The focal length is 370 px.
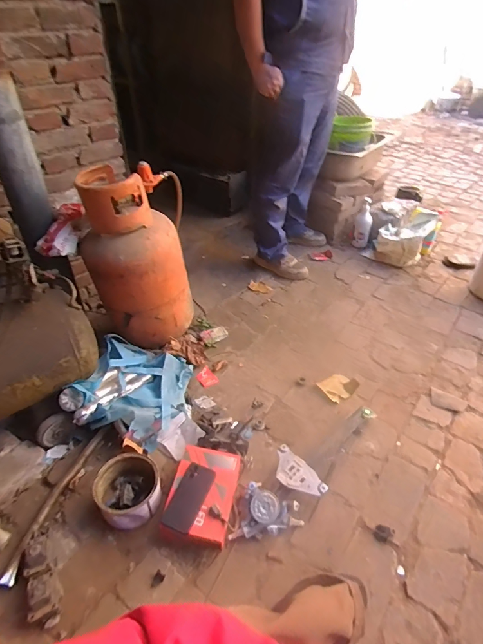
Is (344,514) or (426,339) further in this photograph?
(426,339)

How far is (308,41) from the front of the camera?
1.24 metres

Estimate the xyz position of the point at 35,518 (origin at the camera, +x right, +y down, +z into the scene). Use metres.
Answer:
(-0.492, 0.469, 0.885)

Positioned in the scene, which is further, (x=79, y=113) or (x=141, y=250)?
(x=79, y=113)

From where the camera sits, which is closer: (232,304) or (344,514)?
(344,514)

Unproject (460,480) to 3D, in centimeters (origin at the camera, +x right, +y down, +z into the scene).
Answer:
(58.5, 42.5, 99.1)

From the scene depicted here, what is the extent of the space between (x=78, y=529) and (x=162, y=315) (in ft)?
2.12

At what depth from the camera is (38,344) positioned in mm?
926

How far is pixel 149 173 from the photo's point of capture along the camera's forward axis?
112.6cm

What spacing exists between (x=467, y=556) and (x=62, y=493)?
38.70 inches

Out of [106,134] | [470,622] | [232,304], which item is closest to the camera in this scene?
[470,622]

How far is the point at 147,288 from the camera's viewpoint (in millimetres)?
1159

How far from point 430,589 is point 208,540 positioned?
50.1 centimetres

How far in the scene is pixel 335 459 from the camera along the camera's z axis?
1005 mm

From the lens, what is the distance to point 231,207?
6.727 feet

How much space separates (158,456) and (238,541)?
320 mm

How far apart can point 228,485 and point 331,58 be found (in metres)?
1.43

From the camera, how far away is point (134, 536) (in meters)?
0.87

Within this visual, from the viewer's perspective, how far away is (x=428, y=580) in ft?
2.71

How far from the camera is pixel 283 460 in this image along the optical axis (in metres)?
0.99

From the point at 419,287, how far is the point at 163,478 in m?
1.36

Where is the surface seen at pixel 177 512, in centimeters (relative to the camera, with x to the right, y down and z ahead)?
(-15.0, 44.7, 86.6)

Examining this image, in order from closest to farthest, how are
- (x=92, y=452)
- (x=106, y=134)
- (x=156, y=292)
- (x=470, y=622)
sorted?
(x=470, y=622)
(x=92, y=452)
(x=156, y=292)
(x=106, y=134)
